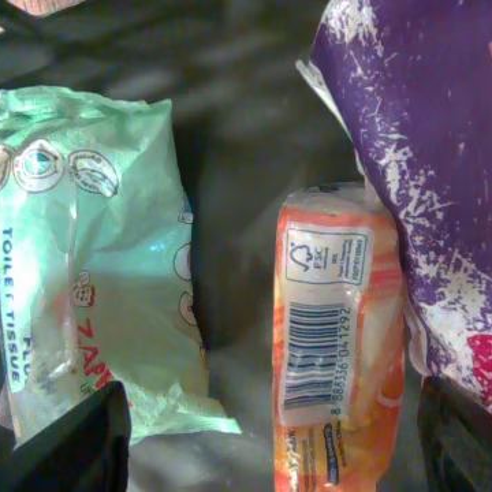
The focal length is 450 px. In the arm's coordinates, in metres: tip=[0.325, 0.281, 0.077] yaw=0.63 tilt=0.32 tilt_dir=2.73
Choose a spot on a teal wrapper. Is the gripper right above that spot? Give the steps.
Teal wrapper: at (86, 217)
Spot straight below the gripper: (275, 399)
Offset right in the picture ≈ -0.055 m
Offset up in the picture ≈ 0.036 m
Picture right, in the arm's axes = (cos(yaw), sin(yaw)) = (cos(0.63), sin(0.63)) = (0.808, 0.589)
Picture up, in the arm's axes = (-sin(yaw), cos(yaw)) = (-0.589, 0.808)
Move = offset right × picture right + offset up × picture up = -0.055 × (0.808, 0.589) + 0.036 × (-0.589, 0.808) = (-0.066, -0.003) m
New position = tip + move = (0.325, 0.281) + (-0.066, -0.003) = (0.259, 0.278) m
Distance to move = √((-0.066)² + (-0.003)²) = 0.066 m
Lined up (within 0.02 m)? 0.066 ≥ 0.02, so no
